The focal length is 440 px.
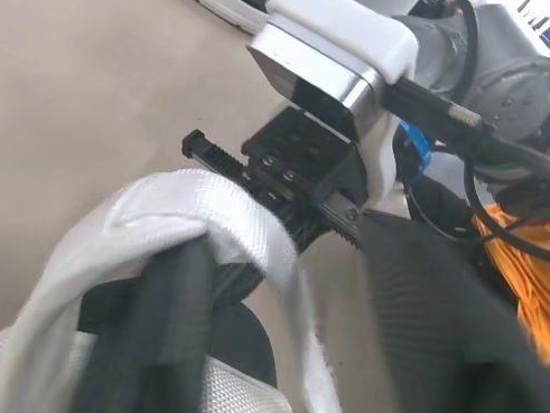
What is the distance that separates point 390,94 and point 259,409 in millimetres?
92

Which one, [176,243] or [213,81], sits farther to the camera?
[213,81]

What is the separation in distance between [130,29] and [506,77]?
9.50 inches

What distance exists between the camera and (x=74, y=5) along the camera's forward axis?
28.5 centimetres

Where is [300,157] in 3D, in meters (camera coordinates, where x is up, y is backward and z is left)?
(0.018, -0.165, -0.009)

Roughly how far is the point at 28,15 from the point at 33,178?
129 mm

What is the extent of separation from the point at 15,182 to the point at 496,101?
8.53 inches

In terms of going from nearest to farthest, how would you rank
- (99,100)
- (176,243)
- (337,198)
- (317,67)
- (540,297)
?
(176,243), (317,67), (337,198), (99,100), (540,297)

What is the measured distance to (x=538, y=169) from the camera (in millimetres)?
135

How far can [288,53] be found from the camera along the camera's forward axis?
0.120 metres

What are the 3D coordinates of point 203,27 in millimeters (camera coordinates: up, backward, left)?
(158, -385, 63)

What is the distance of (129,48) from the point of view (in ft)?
0.948

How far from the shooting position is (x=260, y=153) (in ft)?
0.548

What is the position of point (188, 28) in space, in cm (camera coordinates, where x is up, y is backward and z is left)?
(14.9, -36.4, 7.2)

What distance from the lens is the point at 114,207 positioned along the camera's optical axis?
0.086 meters

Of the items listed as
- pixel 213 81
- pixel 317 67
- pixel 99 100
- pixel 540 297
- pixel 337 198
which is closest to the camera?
pixel 317 67

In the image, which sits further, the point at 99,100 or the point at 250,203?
the point at 99,100

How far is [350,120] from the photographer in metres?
0.128

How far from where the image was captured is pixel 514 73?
0.665 feet

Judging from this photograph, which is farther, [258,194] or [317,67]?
[258,194]

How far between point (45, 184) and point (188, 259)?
5.47 inches

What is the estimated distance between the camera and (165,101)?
0.272 meters

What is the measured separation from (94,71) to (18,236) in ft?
0.425
